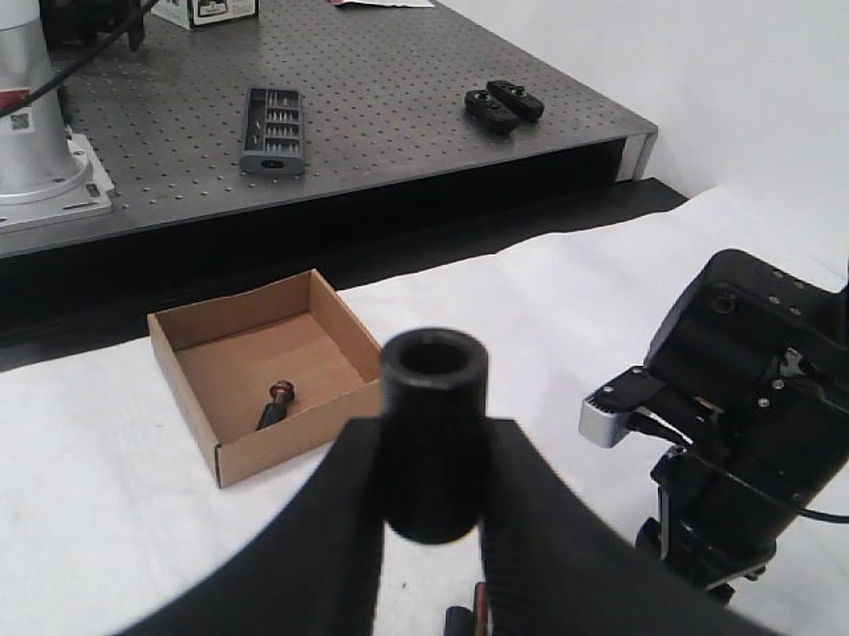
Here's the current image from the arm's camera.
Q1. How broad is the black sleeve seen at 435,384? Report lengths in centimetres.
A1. 1.7 cm

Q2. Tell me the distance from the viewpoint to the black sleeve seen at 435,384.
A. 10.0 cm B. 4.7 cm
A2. A.

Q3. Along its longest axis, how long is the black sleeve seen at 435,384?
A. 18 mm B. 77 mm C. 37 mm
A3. C.

